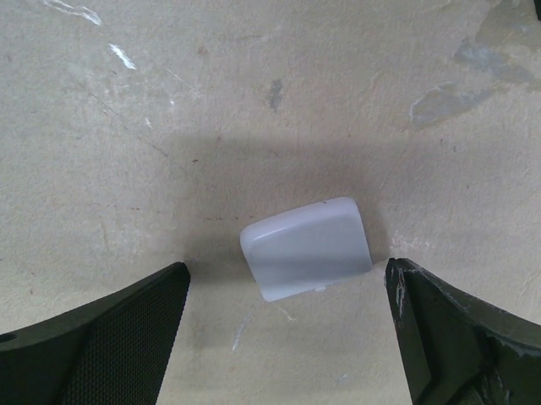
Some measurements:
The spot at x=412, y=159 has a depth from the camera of 6 in.
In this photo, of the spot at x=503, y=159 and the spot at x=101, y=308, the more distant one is the spot at x=503, y=159.
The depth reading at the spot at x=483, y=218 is 6 in.
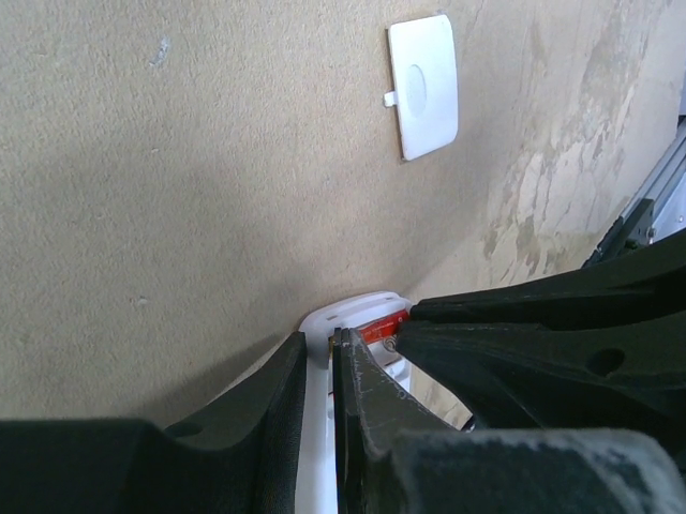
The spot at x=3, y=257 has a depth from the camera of 4 in.
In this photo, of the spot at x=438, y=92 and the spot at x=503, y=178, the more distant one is the spot at x=503, y=178.
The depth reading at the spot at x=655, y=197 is 20 in.
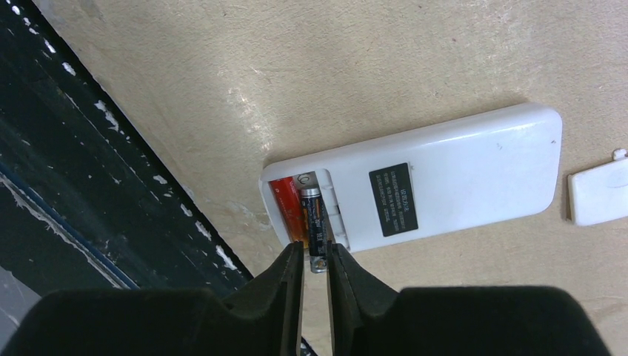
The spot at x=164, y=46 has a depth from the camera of 5 in.
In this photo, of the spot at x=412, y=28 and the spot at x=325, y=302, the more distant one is the spot at x=325, y=302.
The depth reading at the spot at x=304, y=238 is 6 in.
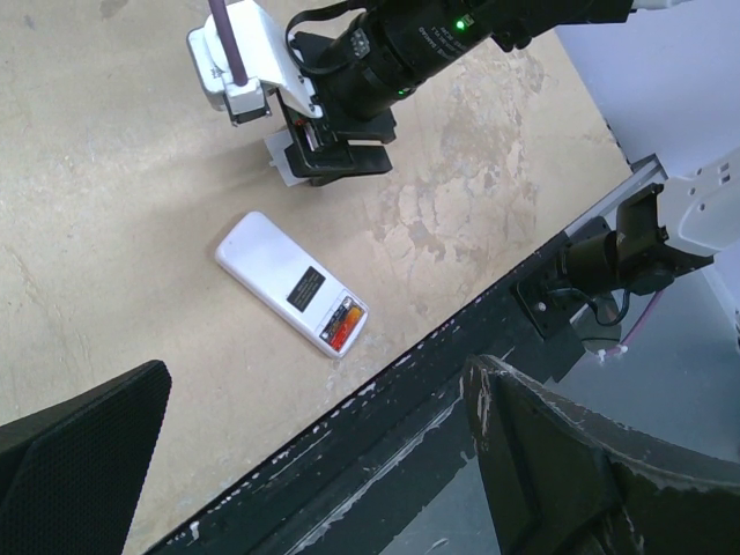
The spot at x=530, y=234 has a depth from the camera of 23 in.
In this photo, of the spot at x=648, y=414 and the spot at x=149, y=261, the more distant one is the spot at x=648, y=414.
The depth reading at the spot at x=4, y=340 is 12 in.
